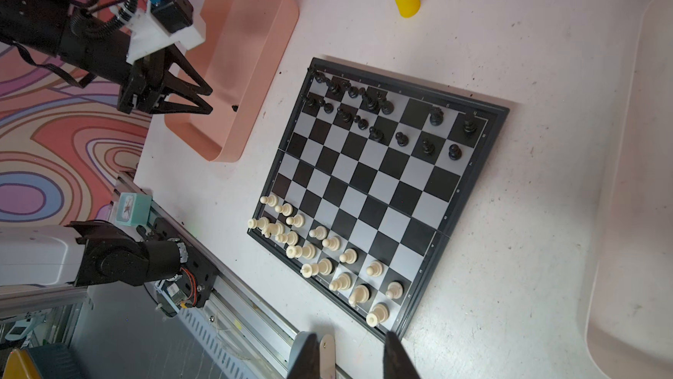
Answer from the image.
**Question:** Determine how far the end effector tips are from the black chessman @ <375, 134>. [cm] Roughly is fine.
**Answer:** roughly 23 cm

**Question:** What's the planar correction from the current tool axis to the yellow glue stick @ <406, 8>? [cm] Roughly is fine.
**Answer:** 7 cm to the right, then 14 cm up

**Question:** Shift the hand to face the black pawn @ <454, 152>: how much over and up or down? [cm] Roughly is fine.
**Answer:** 11 cm to the right, then 1 cm up

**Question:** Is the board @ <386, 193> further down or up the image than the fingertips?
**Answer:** up

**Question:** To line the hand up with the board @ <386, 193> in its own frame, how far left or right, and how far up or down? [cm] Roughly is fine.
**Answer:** 4 cm to the right, then 4 cm down

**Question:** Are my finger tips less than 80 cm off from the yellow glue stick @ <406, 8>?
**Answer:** yes

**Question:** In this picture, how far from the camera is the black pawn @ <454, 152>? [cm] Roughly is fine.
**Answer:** roughly 25 cm

